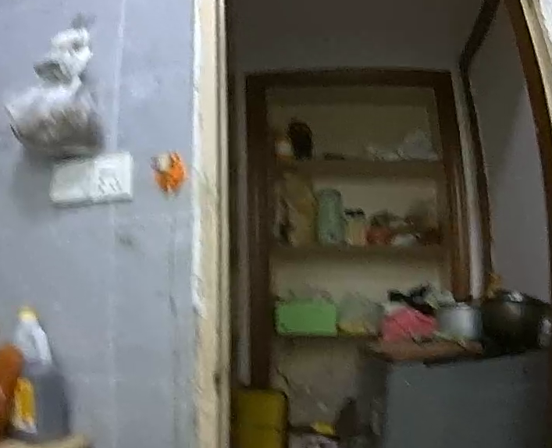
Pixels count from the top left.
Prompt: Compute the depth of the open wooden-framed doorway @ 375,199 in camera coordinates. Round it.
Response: 87 in

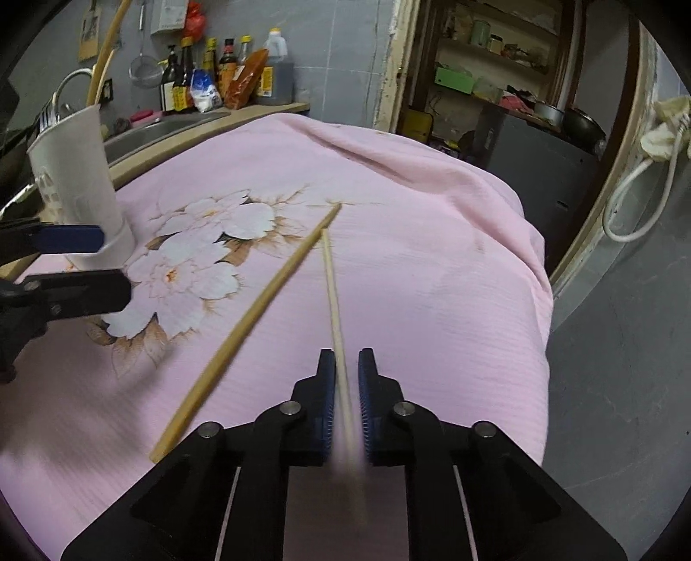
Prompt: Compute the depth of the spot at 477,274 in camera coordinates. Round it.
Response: 7 in

